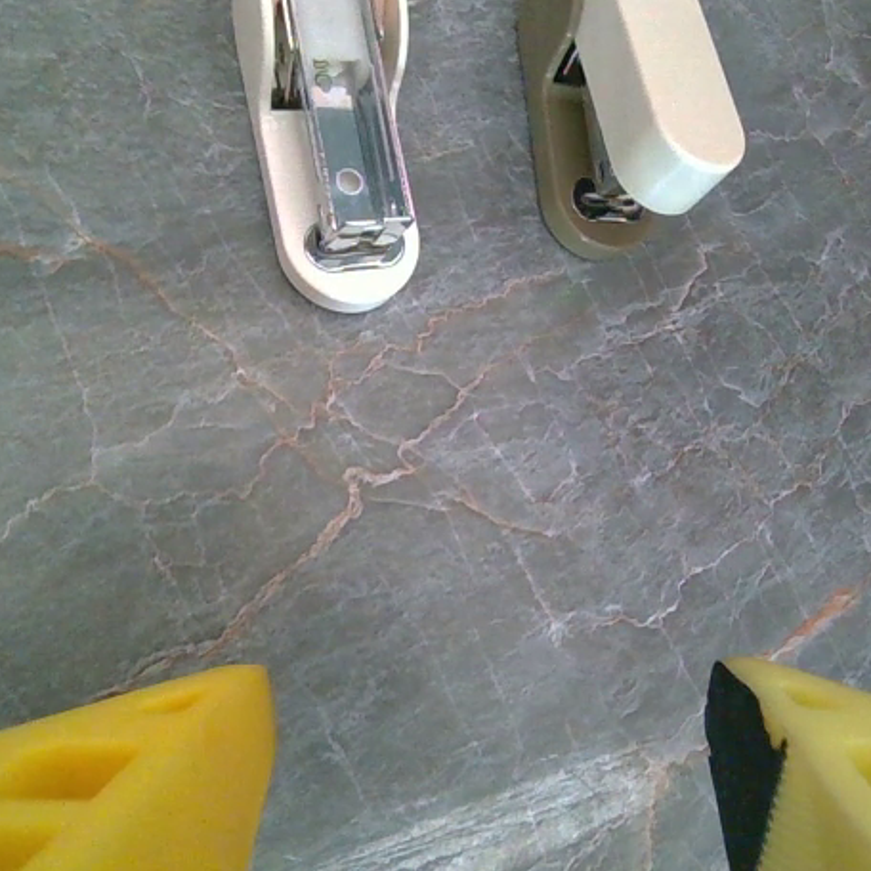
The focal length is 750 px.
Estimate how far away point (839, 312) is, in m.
0.207
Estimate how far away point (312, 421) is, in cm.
14.6
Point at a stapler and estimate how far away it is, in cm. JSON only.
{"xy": [631, 106], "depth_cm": 14.3}
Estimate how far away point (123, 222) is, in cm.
13.6
